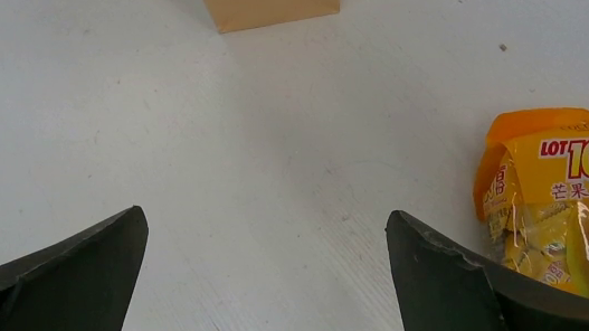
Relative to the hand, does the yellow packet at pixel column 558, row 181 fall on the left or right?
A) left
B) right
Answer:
B
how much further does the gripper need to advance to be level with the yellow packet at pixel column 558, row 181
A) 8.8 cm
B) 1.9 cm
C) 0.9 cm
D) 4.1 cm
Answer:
A
